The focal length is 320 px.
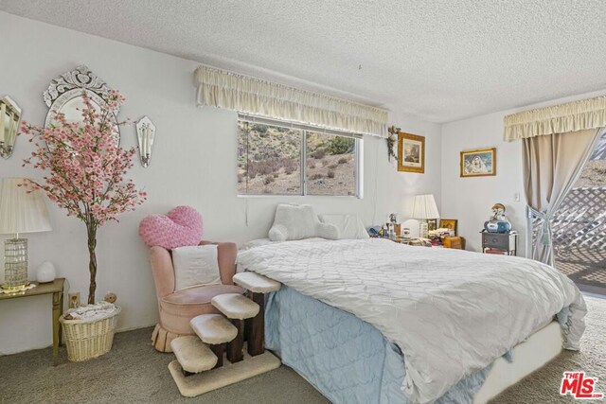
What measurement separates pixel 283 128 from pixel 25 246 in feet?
8.06

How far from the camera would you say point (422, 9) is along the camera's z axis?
211 centimetres

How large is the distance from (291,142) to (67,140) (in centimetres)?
211

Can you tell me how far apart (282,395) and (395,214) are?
3217 millimetres

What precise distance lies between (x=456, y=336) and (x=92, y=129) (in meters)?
2.46

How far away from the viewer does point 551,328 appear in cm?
210

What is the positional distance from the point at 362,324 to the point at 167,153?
87.1 inches

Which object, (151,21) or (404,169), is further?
(404,169)

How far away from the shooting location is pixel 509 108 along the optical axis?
4.26 meters

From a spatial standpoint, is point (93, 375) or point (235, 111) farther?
point (235, 111)

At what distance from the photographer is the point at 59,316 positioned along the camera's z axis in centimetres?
212

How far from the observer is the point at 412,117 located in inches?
187

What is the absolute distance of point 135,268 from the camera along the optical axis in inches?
106

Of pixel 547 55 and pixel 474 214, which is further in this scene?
pixel 474 214

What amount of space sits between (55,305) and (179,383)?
3.26 feet

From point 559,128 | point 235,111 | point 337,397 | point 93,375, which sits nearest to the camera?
point 337,397

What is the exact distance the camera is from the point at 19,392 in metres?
1.78

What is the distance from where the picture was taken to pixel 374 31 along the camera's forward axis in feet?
7.82

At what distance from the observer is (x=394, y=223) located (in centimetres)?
435

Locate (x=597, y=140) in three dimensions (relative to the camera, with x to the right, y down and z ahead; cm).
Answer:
(333, -69, 367)

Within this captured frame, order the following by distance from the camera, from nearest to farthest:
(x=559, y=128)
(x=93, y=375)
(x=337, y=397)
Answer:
1. (x=337, y=397)
2. (x=93, y=375)
3. (x=559, y=128)

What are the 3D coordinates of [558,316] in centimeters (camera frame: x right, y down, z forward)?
(172, 77, 219)

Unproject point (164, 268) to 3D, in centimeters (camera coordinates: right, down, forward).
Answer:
(-100, 48, 233)
